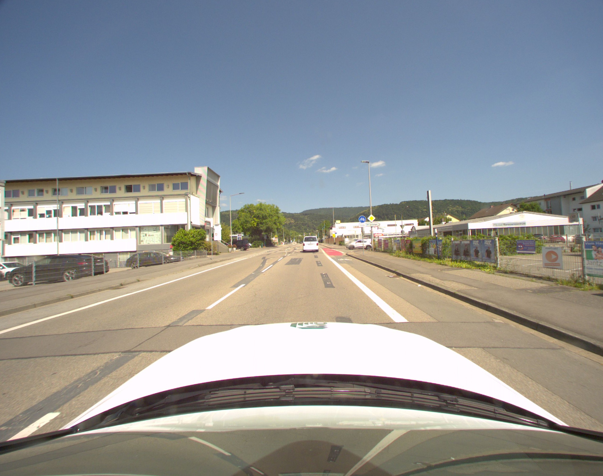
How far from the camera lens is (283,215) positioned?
62.4 metres

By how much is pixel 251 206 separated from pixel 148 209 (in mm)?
27114

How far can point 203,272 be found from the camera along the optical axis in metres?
12.9

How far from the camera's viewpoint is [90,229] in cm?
3080

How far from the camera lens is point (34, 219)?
100 ft

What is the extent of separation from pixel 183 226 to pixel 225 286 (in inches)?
1269

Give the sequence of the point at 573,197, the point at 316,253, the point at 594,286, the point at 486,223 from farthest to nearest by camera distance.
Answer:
the point at 573,197, the point at 486,223, the point at 316,253, the point at 594,286

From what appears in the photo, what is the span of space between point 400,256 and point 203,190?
29348 mm

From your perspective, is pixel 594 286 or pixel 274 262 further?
pixel 274 262

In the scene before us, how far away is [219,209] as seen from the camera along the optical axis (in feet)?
136

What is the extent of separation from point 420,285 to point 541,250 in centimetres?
345

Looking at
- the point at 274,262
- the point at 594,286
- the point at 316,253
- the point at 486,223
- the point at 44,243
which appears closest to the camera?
the point at 594,286

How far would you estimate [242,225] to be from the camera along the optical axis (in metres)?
55.9

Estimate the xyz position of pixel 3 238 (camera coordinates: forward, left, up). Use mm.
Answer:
(21652, 29037, -164)

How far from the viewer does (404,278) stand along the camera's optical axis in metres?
8.72

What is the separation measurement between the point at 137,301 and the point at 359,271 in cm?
849

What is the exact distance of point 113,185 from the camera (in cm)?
3234

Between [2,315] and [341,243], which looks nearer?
[2,315]

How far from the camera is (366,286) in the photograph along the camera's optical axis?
7.17 metres

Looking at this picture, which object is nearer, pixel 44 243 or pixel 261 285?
pixel 261 285

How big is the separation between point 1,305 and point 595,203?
293ft

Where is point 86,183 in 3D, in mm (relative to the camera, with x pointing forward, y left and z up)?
(32321, 31416, 7467)

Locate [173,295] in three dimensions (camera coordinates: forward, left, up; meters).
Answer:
(7.05, 4.12, -1.81)
